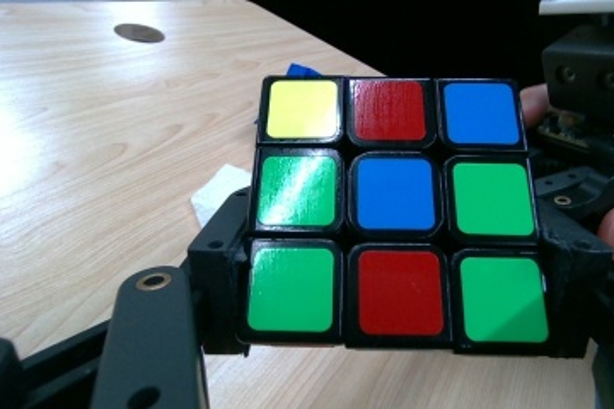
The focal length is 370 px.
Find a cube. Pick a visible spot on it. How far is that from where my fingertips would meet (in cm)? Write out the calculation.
Where the fingertips would meet: pixel (373, 211), depth ≈ 11.2 cm
Cube: pixel (393, 208), depth ≈ 7.9 cm
Forward = object depth - fingertip depth = 7.9 - 11.2 = -3.3 cm
Right of the fingertips ≈ 0.1 cm
Down from the fingertips ≈ -0.1 cm
Straight-line distance = √(forward² + right² + down²) = √((-3.3)² + 0.1² + (-0.1)²) = 3.3 cm
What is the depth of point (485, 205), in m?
0.078
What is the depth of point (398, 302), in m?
0.073
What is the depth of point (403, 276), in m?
0.074
